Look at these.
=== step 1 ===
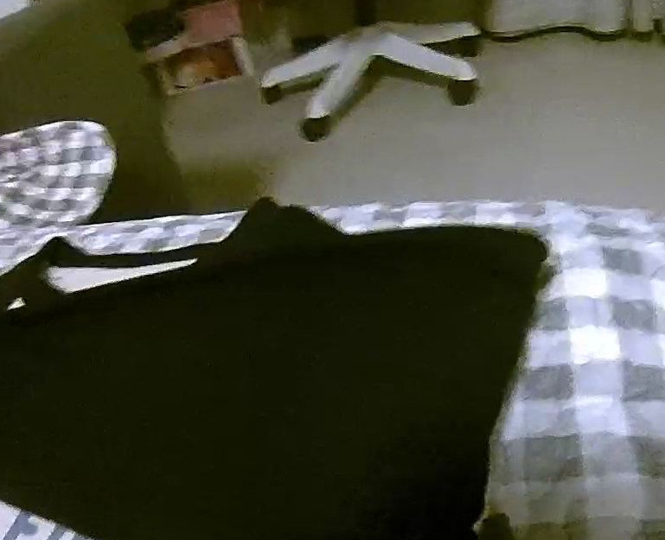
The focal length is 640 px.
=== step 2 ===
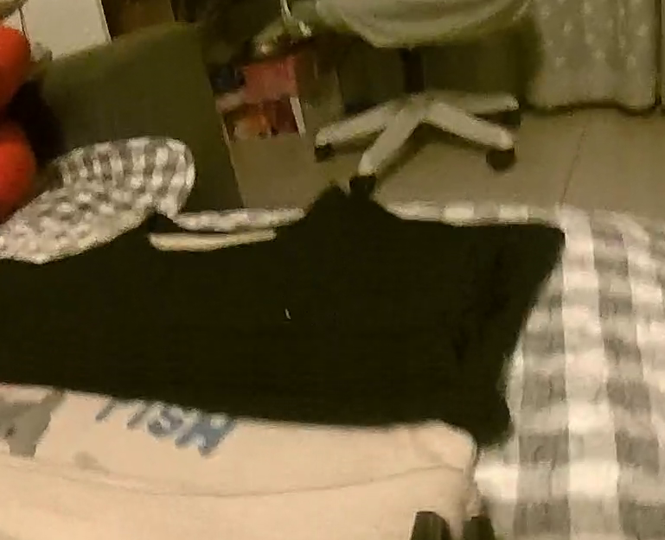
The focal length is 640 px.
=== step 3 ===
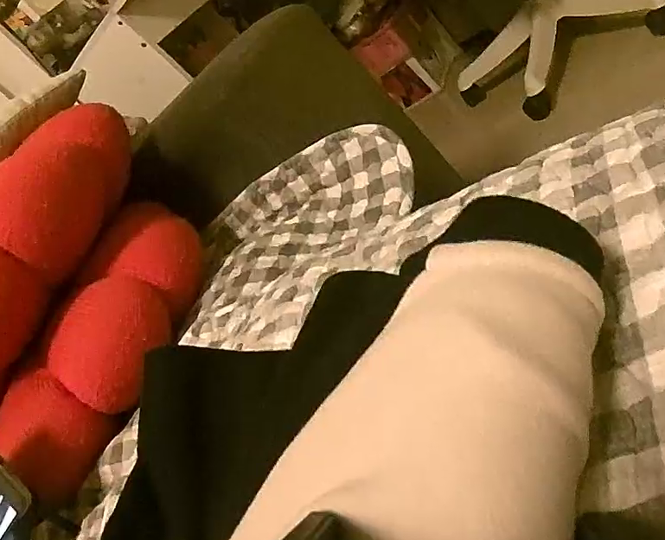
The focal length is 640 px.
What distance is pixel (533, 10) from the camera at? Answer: 130.6 cm
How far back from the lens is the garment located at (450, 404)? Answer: 15.2 cm
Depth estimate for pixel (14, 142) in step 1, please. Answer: 61.3 cm
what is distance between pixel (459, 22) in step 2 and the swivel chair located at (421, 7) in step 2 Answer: 8.7 cm
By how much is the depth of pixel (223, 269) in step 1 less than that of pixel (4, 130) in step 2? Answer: 42.5 cm
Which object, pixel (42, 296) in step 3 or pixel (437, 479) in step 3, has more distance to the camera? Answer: pixel (42, 296) in step 3
